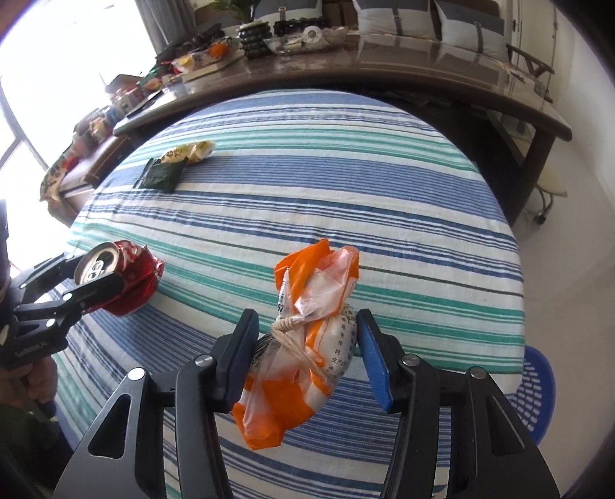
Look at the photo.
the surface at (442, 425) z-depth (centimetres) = 10
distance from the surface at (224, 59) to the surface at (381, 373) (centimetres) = 85
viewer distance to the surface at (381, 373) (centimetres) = 7
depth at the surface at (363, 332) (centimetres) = 10
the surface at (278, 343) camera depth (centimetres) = 10
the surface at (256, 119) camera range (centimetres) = 32
